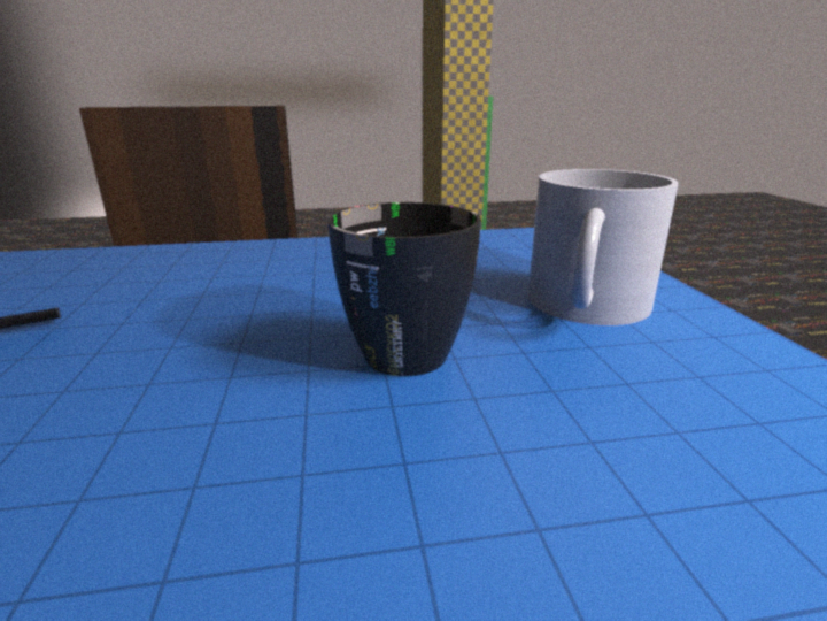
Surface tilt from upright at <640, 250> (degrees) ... 0
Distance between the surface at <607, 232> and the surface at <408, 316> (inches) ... 5
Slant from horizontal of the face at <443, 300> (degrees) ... 81
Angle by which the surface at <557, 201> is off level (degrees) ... 90
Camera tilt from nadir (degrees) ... 66
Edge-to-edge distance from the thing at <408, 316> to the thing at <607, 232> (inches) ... 2
